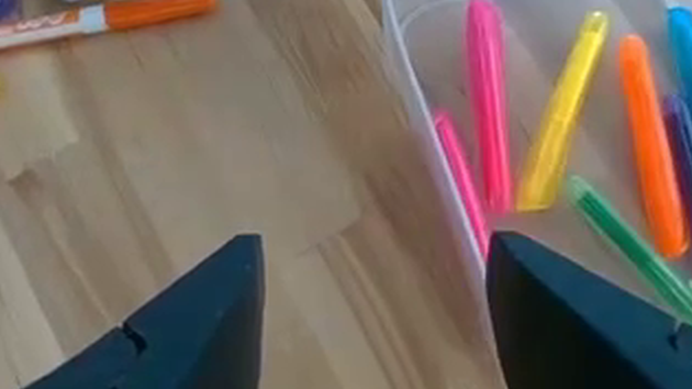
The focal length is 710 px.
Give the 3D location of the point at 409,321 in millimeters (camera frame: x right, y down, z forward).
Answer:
(24, 48, 278)

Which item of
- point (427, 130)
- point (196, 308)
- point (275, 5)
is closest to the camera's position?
point (196, 308)

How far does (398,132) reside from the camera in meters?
0.290

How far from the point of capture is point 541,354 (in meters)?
0.088

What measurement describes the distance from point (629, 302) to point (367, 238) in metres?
0.203

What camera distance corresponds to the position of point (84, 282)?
279 mm

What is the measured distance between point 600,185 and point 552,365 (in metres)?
0.216

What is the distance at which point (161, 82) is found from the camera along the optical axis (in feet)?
0.961

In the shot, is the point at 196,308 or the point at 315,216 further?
the point at 315,216

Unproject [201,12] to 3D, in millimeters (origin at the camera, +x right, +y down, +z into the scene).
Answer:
(-62, -78, 296)

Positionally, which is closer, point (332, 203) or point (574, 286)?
point (574, 286)

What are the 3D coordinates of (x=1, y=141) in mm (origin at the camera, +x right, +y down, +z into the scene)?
(-143, -22, 288)

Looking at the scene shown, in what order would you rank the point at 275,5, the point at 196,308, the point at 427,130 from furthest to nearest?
1. the point at 275,5
2. the point at 427,130
3. the point at 196,308

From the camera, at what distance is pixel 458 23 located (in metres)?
0.297

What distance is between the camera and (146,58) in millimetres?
295

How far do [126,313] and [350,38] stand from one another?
143mm

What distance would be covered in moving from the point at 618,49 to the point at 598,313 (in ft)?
0.797

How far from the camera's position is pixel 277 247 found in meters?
0.282

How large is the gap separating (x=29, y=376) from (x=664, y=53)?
0.284 meters

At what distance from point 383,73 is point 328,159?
0.140ft

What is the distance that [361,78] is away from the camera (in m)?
0.294

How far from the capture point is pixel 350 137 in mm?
290
